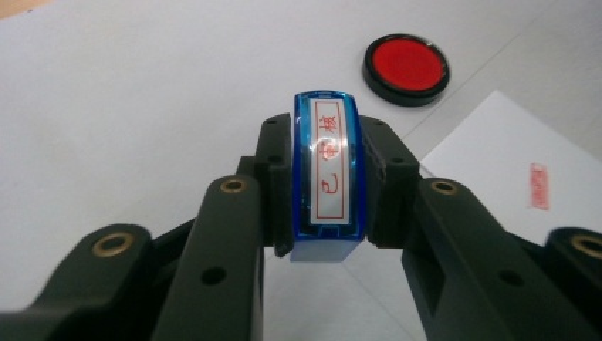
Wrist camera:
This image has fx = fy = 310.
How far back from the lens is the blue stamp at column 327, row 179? The depth is 10 centimetres.
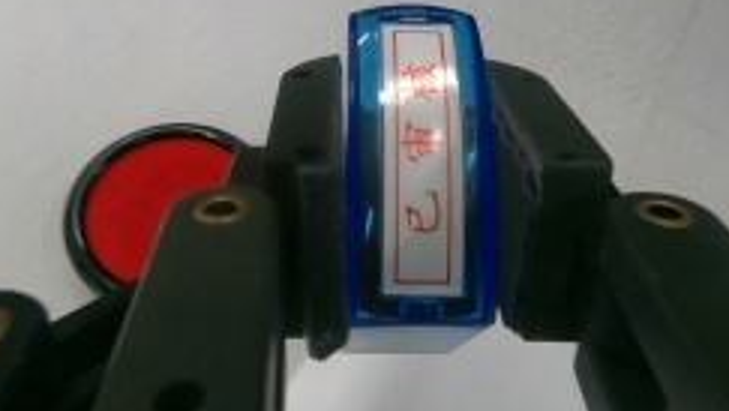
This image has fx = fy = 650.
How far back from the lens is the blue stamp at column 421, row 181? The depth is 10 centimetres.
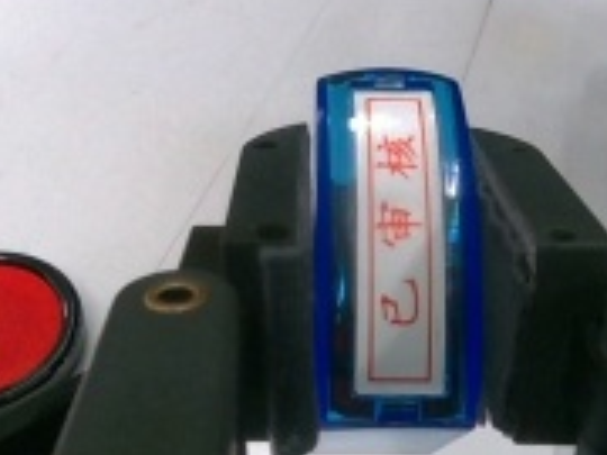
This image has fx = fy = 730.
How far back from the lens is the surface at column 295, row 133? The depth is 11 centimetres.
